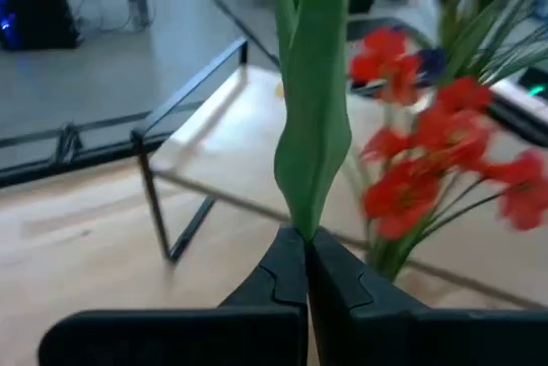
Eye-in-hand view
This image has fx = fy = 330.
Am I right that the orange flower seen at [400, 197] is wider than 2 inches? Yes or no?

No.

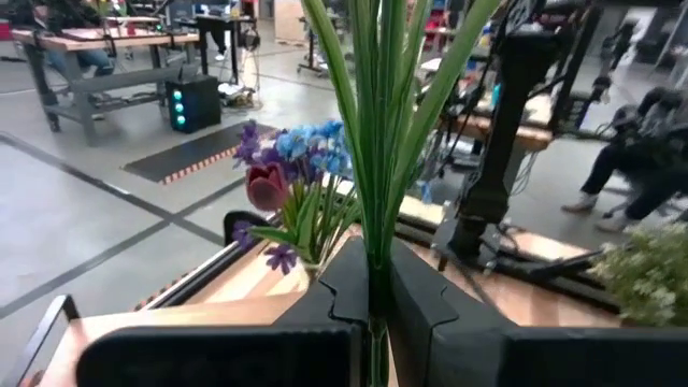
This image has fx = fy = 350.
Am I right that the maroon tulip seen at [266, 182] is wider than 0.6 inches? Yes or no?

Yes.

